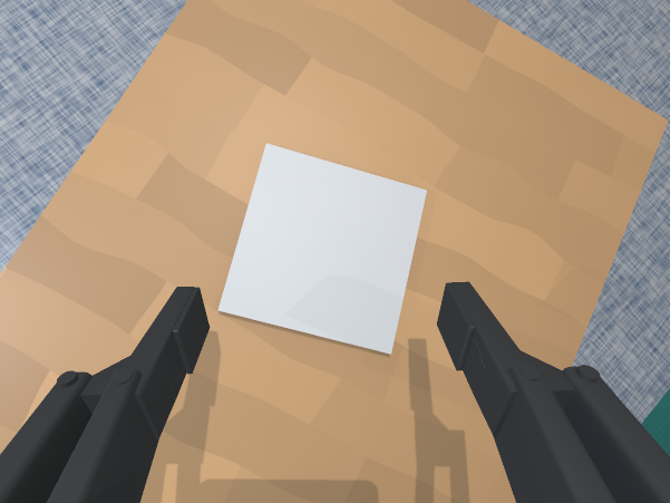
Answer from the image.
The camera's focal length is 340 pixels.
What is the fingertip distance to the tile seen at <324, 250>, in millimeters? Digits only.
48
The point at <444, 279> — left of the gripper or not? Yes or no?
no
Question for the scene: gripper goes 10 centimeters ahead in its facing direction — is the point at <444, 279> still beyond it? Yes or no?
no
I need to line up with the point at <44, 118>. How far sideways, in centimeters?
left: 14.1
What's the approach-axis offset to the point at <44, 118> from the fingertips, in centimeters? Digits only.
8.0
